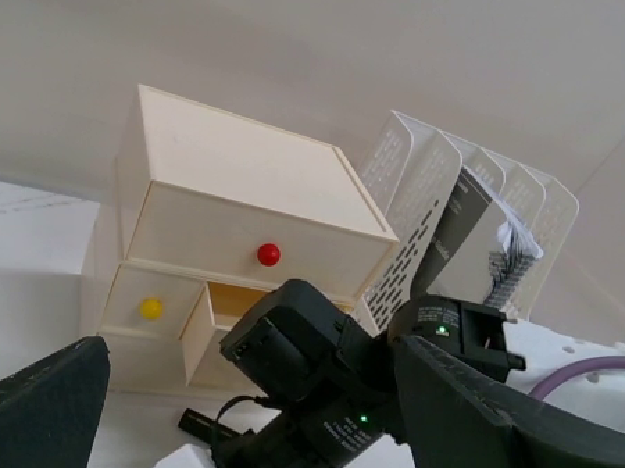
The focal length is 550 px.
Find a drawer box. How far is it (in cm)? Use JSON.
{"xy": [217, 184], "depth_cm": 42.0}
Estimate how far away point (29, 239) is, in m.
0.642
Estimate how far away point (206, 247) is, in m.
0.438
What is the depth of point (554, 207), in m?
0.795
